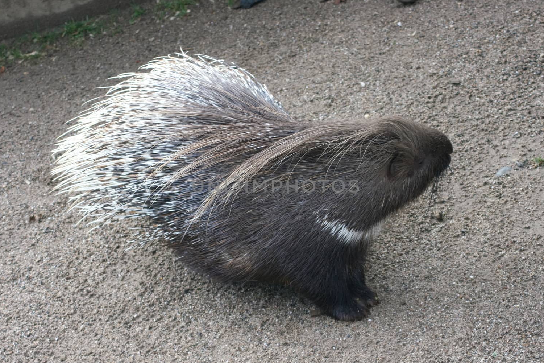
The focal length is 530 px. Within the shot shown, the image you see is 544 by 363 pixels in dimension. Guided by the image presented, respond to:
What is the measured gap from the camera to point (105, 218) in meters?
3.38

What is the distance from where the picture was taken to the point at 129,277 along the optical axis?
3087 millimetres

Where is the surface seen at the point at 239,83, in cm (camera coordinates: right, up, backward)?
(-19, 55, -297)

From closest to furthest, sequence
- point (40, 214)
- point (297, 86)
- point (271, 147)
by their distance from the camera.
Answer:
1. point (271, 147)
2. point (40, 214)
3. point (297, 86)

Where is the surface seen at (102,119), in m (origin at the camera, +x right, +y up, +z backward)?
(-0.89, 0.32, -2.75)

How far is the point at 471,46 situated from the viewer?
418 cm

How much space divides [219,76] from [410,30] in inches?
84.5

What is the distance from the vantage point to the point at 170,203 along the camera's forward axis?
8.48ft

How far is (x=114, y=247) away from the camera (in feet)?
10.7

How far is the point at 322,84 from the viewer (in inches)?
163

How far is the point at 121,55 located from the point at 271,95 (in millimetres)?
2178

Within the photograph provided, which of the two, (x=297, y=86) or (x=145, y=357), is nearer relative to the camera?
(x=145, y=357)

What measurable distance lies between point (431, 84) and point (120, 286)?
265cm

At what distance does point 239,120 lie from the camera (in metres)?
2.63

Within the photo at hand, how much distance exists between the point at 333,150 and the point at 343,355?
101cm

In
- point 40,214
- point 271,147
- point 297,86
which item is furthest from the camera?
point 297,86

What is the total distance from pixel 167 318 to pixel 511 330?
176 cm

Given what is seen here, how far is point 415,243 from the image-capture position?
10.0 ft

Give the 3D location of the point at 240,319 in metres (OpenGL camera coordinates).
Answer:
(-0.17, -0.74, -2.81)

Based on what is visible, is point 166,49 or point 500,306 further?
point 166,49

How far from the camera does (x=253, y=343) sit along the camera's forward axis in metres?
2.68

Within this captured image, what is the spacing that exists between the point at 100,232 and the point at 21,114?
66.0 inches

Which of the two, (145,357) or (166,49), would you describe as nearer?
(145,357)
